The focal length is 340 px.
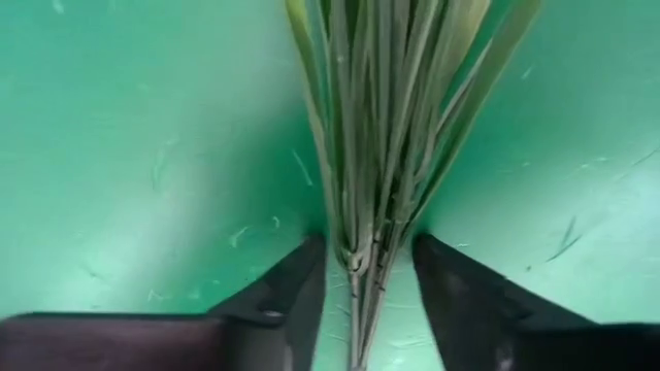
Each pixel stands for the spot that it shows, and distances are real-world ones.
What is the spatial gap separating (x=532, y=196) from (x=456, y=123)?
1.37 inches

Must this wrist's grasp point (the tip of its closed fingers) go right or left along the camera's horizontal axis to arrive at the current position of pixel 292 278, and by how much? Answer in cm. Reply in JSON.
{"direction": "left", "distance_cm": 1.9}

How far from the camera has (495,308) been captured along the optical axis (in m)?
0.059

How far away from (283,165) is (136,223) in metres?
0.056

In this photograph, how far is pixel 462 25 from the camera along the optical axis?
0.252 ft

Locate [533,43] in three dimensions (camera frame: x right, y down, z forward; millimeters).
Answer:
(49, -35, 80)

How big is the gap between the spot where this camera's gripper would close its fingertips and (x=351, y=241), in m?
0.011

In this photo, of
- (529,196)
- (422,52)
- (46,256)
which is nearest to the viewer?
(422,52)

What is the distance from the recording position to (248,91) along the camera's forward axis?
0.296ft

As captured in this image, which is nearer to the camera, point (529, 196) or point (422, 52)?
point (422, 52)

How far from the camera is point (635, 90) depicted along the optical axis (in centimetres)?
8.4

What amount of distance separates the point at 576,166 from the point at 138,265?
145 mm

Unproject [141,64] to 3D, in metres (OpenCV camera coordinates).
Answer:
(-0.051, -0.034, 0.089)

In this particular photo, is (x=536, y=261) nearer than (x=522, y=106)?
No

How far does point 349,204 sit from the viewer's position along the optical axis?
0.095 meters

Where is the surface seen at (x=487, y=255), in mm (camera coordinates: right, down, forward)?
(50, 21, 108)

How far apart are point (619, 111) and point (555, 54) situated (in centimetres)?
2.5

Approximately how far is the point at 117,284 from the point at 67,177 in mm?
43

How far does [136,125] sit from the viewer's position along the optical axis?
3.80 inches

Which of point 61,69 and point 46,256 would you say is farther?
point 46,256

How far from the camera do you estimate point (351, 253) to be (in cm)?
10.2

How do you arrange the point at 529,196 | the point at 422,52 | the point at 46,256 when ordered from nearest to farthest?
the point at 422,52
the point at 529,196
the point at 46,256

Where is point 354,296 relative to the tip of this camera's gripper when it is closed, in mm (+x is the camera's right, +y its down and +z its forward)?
(-3, 17, 2)

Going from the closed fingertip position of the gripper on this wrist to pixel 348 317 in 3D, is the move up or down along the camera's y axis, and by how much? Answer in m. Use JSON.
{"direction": "down", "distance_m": 0.028}

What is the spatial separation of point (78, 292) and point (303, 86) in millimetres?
119

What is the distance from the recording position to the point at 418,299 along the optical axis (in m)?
0.118

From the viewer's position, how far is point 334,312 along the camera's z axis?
0.395 ft
